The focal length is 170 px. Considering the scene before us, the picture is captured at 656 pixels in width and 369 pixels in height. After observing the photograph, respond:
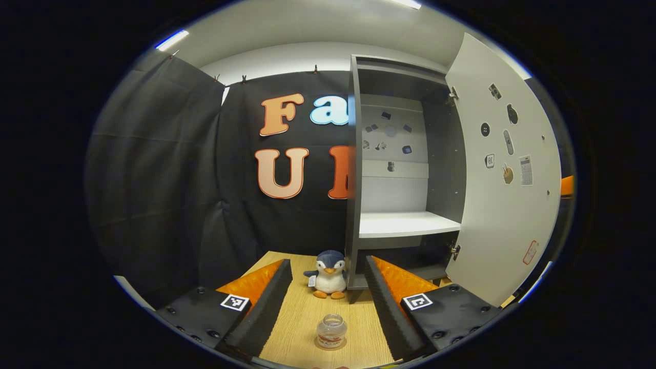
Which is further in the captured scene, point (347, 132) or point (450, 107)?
point (347, 132)

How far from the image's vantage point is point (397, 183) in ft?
2.190

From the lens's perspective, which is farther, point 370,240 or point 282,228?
point 282,228

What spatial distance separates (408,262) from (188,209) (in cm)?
110.8

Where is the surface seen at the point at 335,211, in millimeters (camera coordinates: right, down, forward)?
(48, 148, 867)

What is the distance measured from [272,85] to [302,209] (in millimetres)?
1010

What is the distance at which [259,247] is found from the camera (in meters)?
0.950

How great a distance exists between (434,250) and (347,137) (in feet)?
2.559

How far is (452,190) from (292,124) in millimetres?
907

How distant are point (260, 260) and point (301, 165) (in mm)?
658

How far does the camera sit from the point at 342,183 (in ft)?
2.786

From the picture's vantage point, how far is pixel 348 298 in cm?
49.6

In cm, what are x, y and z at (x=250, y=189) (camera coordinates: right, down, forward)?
(-46.7, 2.0, 93.0)

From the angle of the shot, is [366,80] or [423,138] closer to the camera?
[366,80]

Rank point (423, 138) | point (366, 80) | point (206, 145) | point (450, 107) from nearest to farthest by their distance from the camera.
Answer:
point (450, 107), point (366, 80), point (423, 138), point (206, 145)

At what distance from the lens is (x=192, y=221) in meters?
0.676

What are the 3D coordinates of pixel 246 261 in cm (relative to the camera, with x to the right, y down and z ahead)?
(-54.7, 58.2, 92.3)

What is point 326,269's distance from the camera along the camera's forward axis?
1.573ft

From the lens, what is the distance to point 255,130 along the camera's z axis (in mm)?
917

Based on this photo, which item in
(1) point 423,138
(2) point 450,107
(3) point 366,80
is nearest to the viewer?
(2) point 450,107

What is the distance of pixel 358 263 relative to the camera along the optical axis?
566 millimetres

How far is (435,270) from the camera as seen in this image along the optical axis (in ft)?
1.383

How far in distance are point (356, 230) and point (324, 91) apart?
98.7cm
